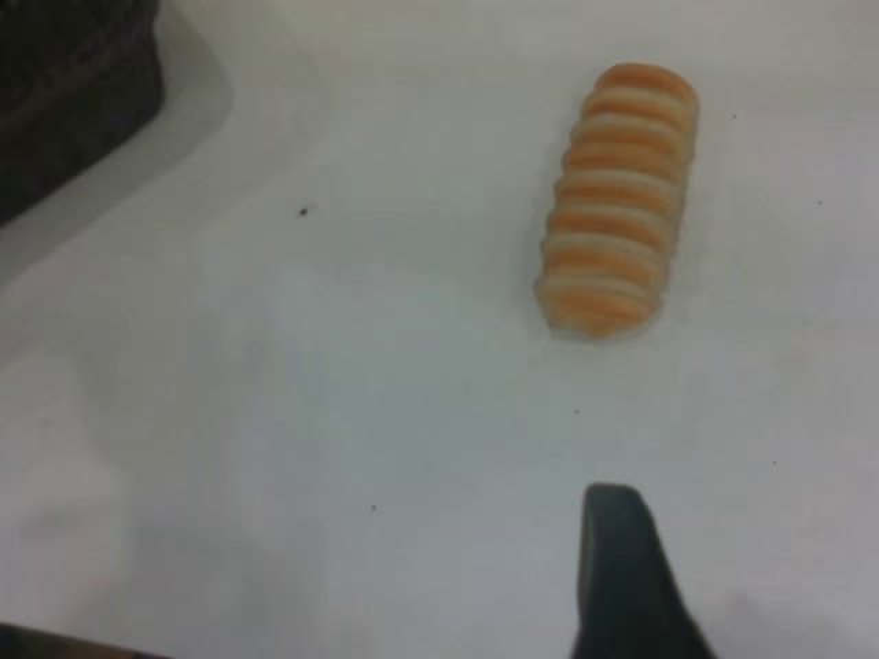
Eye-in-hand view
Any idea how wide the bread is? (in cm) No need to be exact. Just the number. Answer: 6
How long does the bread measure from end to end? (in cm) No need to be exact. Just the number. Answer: 14
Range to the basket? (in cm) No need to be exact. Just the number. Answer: 44
